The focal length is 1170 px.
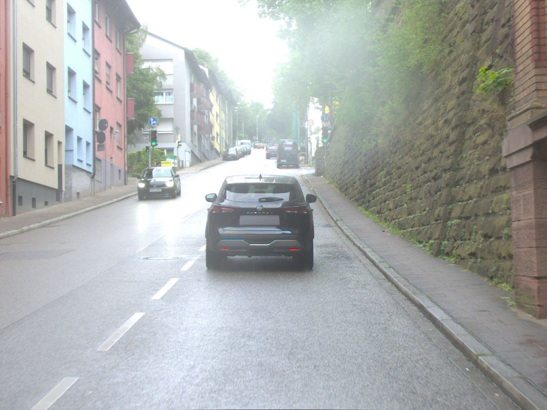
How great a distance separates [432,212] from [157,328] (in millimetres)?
12842

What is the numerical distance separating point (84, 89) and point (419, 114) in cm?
2484

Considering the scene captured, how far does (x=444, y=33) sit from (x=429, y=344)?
17714 millimetres

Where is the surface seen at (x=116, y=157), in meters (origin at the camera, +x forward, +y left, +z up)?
(60.86, 8.16, 2.44)

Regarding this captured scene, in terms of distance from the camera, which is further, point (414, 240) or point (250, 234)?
point (414, 240)

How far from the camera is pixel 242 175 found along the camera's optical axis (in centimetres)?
1883

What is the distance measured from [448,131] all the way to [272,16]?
43.9 metres

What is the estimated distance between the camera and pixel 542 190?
11989mm

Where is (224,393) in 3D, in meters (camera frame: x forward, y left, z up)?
(8.80, 0.37, -1.40)

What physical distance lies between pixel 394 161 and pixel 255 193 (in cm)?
1684

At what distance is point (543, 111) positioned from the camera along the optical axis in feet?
39.1

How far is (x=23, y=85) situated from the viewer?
3934 centimetres

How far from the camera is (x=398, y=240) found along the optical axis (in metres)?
26.7

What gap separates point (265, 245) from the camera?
18.7 meters

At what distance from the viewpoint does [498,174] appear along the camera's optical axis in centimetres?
1760

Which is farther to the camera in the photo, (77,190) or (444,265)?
(77,190)

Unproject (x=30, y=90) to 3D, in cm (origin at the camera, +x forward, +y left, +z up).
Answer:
(4054, 840, 395)

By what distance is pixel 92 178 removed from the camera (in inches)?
2102

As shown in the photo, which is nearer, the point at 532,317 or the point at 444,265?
the point at 532,317

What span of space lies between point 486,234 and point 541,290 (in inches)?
226

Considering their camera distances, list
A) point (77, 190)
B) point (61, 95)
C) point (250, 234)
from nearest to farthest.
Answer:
point (250, 234), point (61, 95), point (77, 190)

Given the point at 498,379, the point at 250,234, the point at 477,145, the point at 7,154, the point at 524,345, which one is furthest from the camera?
the point at 7,154

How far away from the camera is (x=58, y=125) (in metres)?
45.1
